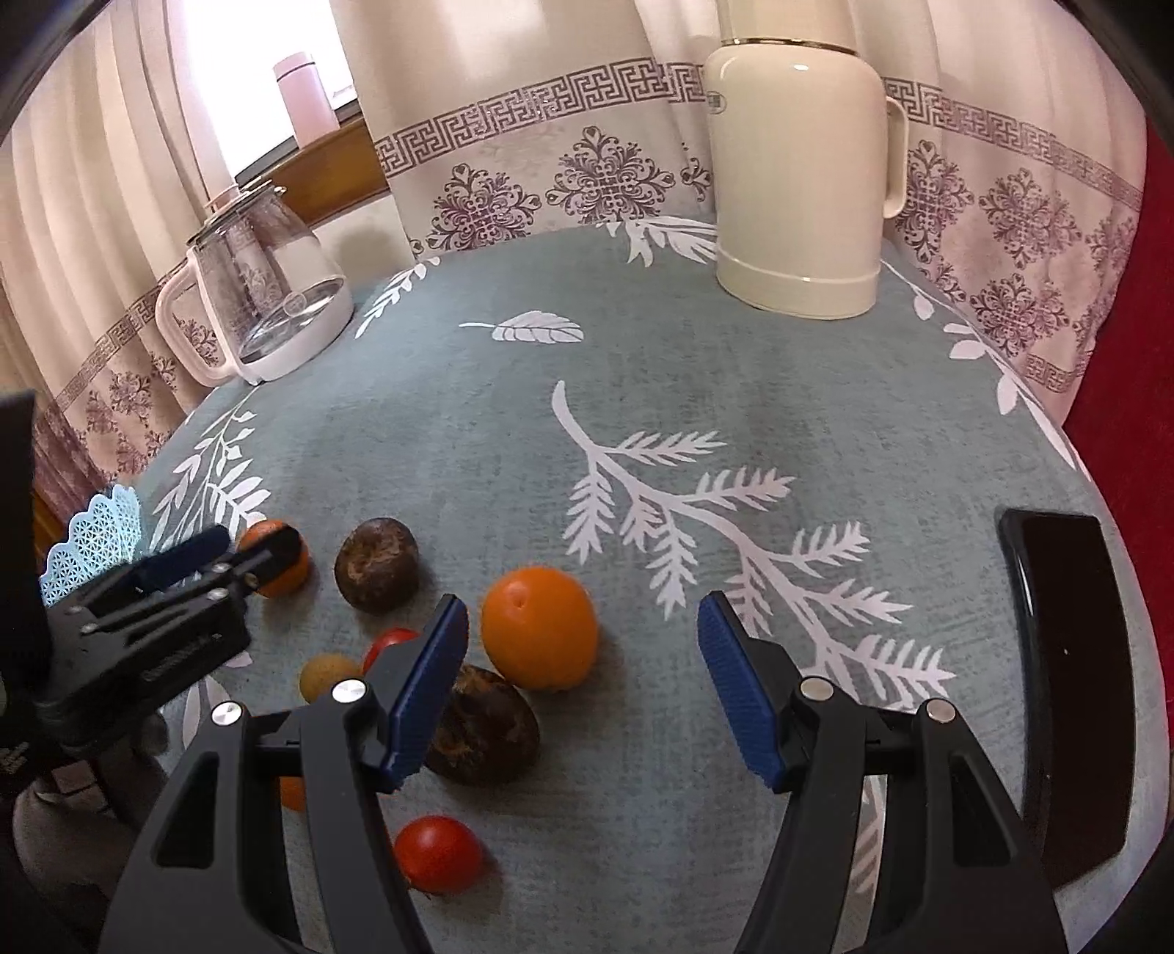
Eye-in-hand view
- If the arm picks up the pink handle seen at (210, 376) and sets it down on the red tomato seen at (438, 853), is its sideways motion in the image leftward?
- no
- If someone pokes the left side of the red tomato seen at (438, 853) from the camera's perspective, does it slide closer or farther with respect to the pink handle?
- farther
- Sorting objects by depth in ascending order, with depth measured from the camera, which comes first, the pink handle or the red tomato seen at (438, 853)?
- the red tomato
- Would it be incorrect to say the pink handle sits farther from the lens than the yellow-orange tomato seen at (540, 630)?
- no
